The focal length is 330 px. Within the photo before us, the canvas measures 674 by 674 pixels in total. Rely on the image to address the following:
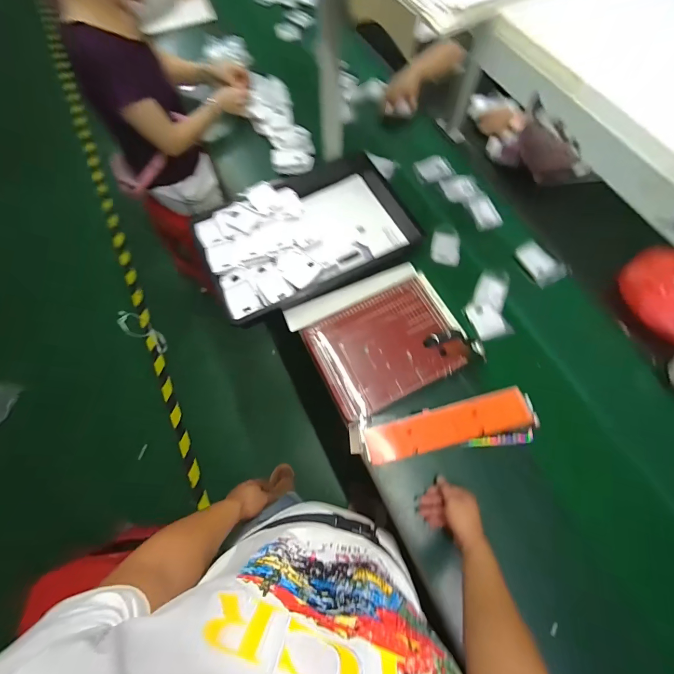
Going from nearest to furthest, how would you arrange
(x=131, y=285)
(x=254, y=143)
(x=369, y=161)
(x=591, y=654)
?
(x=591, y=654) → (x=369, y=161) → (x=254, y=143) → (x=131, y=285)

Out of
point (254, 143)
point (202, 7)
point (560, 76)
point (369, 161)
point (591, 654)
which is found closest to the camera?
point (560, 76)

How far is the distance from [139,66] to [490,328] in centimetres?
122.5

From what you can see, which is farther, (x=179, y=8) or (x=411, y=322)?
(x=179, y=8)

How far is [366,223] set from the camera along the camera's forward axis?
94.9 cm

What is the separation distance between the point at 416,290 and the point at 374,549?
0.586 metres

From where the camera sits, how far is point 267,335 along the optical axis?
1.599 m

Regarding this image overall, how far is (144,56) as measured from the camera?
0.932m

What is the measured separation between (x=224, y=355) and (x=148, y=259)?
0.791 m

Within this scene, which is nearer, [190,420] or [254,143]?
[254,143]

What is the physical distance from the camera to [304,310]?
872mm

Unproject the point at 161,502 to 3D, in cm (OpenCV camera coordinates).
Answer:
(-73.4, 69.2, 136.0)

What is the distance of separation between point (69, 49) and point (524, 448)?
1.493m

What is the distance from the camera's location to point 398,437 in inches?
29.56

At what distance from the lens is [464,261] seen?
924 mm

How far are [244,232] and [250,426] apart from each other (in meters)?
0.955

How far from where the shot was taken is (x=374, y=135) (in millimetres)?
1153

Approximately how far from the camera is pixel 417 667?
9.26 inches

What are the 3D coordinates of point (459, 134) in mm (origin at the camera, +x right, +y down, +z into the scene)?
(395, -651, 1049)

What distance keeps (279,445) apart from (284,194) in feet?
3.495

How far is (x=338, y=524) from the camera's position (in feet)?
1.485

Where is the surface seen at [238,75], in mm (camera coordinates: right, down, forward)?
(-324, -862, 1072)

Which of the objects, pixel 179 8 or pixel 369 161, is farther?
pixel 179 8
